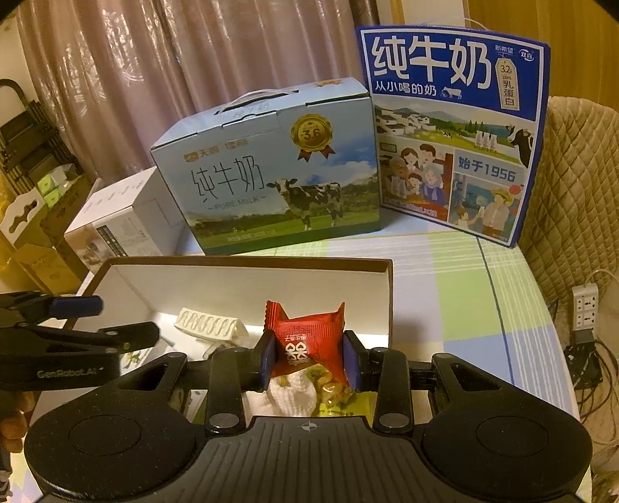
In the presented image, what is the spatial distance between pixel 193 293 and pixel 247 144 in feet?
0.60

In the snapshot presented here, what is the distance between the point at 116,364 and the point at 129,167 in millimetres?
1649

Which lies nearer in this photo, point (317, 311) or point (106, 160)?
point (317, 311)

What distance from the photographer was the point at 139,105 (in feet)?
3.60

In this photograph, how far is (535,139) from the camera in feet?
0.73

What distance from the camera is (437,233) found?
1.274ft

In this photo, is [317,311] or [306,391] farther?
[317,311]

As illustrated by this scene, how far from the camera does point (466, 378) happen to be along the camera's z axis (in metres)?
0.08

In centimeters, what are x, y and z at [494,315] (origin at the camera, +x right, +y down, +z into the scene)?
(21.4, 5.5, 28.1)

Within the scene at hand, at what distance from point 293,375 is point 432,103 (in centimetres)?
32.9

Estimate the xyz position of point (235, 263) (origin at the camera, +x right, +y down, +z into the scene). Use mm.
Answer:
(-67, -4, 261)

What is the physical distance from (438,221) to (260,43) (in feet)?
3.65

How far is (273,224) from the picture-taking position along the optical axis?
0.40m

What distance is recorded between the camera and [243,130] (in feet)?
0.97

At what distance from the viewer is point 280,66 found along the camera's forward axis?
1022mm

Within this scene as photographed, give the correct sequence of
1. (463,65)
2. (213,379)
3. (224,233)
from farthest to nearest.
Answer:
(224,233)
(463,65)
(213,379)

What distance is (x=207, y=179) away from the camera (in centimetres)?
34.2

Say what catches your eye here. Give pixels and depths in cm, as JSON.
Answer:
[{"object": "yellow snack bag", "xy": [341, 395], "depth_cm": 24.4}, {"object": "white cloth", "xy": [290, 395], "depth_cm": 21.9}, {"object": "box", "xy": [248, 286], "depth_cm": 28.0}]
